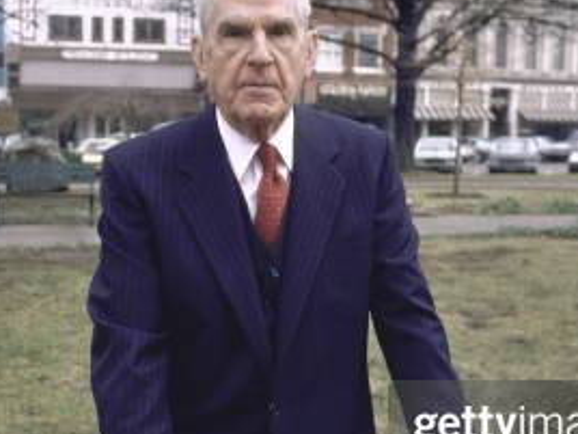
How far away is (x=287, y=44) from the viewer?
2.25 m

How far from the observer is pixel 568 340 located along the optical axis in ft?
29.4

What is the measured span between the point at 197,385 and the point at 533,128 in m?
64.0

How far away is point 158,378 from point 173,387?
14 centimetres

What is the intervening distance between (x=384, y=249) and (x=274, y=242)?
25 centimetres

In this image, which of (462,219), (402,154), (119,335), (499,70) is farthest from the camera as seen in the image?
(499,70)

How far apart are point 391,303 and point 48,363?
19.6 feet

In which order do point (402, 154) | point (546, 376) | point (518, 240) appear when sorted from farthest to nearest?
point (402, 154), point (518, 240), point (546, 376)

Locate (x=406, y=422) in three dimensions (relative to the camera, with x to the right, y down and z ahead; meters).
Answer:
(0.24, 0.41, 2.35)

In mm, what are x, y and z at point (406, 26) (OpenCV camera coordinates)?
(3239, -5217, 33063)

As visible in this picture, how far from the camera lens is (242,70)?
7.34ft

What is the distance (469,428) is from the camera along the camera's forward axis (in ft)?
7.51

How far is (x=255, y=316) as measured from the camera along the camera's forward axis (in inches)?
86.5

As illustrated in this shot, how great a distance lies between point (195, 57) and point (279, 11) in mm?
241

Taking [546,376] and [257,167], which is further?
[546,376]

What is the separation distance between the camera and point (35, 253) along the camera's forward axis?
13738 millimetres

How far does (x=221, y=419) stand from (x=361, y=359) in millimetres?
327

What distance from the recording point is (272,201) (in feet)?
7.49

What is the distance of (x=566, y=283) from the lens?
11.8m

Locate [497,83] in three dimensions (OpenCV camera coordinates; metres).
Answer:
(10.83, -6.93, 62.26)

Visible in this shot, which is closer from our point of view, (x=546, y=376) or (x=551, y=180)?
(x=546, y=376)

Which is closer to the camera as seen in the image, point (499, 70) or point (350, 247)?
point (350, 247)

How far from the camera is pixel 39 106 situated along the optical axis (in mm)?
56028
